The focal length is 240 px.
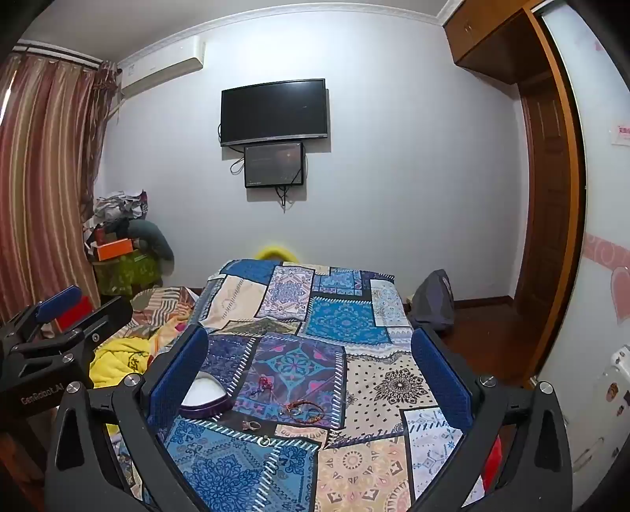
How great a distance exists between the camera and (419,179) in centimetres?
149.5

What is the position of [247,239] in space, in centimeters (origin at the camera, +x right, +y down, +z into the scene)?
(-43.1, -14.9, 171.2)

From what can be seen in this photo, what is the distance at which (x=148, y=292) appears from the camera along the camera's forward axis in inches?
46.51

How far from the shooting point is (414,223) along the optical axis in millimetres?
1584

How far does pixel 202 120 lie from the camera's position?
58.28 inches

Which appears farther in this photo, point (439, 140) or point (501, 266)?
point (501, 266)

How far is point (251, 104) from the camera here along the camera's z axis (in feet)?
4.514

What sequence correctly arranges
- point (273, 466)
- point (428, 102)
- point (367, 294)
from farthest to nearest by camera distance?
point (428, 102), point (367, 294), point (273, 466)

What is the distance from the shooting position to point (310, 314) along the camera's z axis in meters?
0.813

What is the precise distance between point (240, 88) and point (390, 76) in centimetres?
106.6

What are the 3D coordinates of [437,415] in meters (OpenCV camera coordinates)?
(0.199, 0.236, 0.276)

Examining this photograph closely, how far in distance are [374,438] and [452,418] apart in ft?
0.914

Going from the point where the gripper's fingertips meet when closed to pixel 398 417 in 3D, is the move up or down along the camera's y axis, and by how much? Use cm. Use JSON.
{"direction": "down", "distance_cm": 20.2}

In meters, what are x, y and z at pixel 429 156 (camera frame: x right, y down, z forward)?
(0.857, -0.728, 1.440)

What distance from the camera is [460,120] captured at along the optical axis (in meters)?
1.328

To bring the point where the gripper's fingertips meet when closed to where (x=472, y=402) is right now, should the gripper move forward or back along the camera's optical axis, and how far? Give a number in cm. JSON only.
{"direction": "back", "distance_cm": 6.7}

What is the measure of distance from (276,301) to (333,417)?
1.783 ft

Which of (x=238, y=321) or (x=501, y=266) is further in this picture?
(x=501, y=266)

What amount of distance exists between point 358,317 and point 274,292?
327 millimetres

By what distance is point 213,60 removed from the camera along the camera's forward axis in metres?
1.326

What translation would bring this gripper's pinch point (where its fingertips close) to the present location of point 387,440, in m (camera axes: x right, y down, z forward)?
(0.112, 0.217, 0.130)

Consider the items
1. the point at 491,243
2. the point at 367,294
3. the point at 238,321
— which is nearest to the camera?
the point at 238,321

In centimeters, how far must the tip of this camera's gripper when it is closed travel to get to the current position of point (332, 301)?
74.9

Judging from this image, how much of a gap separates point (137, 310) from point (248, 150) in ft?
3.916

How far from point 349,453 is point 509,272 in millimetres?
2217

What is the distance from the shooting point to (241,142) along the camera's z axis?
1458mm

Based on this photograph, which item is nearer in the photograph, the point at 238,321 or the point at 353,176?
the point at 238,321
